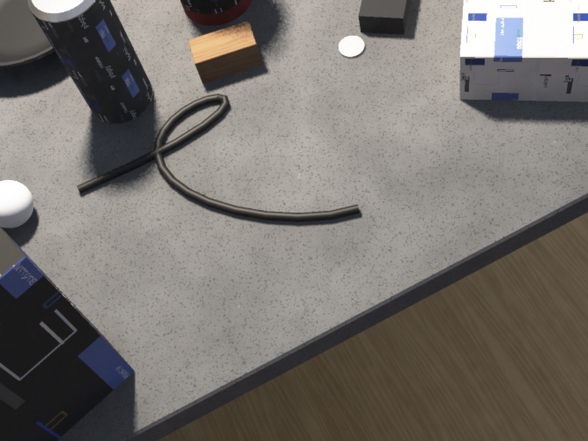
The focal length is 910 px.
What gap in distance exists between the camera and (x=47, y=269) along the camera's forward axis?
68.0 centimetres

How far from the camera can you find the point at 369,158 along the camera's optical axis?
681mm

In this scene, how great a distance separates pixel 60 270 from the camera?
0.678 m

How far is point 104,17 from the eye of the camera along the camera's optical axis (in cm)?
64.0

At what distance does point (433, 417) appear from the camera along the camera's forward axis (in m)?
1.326

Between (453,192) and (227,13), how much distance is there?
0.250 meters

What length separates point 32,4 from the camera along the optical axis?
626mm

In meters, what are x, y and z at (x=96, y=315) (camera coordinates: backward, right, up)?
(-0.655, -0.143, -0.069)

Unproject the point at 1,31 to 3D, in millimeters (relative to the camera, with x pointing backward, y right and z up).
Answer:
(-798, -259, 167)

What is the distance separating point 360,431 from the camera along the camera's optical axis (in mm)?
1333

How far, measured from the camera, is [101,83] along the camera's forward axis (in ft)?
2.237

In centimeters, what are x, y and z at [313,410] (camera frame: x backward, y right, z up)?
(-135.9, 2.9, -28.5)

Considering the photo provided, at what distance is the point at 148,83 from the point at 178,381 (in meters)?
0.248

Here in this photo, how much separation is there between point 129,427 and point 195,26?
34.4cm

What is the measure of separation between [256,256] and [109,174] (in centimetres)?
14.0

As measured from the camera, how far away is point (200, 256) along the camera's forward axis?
0.665 meters
